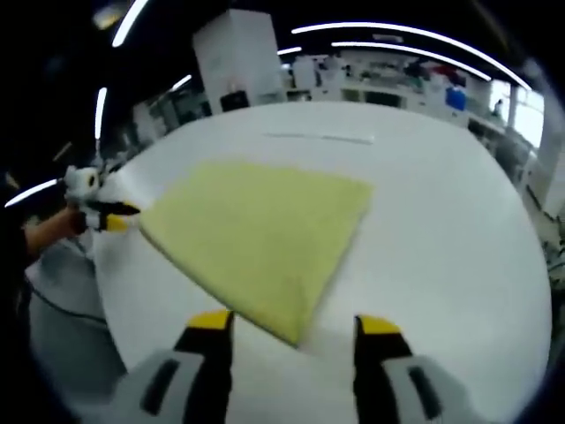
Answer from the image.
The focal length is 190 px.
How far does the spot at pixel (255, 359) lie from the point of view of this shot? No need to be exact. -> Approximately 12 cm.
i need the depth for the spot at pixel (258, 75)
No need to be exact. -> Approximately 200 cm.
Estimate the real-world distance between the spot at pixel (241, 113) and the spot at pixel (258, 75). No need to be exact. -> Approximately 193 cm.
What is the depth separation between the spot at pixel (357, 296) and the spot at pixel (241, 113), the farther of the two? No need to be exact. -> Approximately 74 cm.
